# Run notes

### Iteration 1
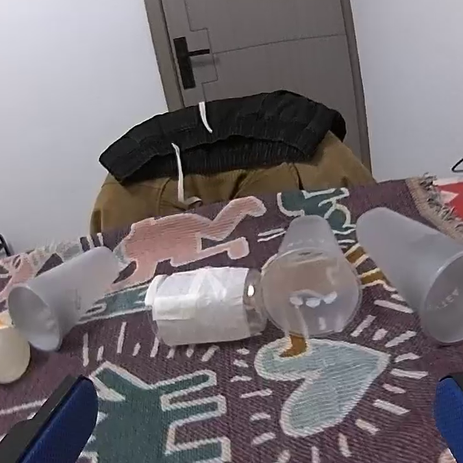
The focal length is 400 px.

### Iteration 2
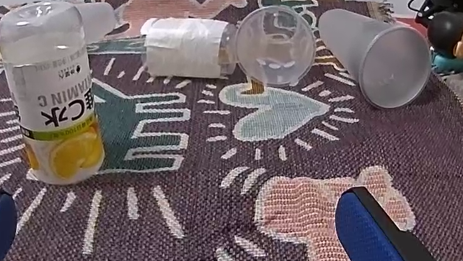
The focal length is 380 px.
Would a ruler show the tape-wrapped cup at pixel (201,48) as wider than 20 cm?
nope

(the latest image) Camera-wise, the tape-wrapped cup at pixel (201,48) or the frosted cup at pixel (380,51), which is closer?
the frosted cup

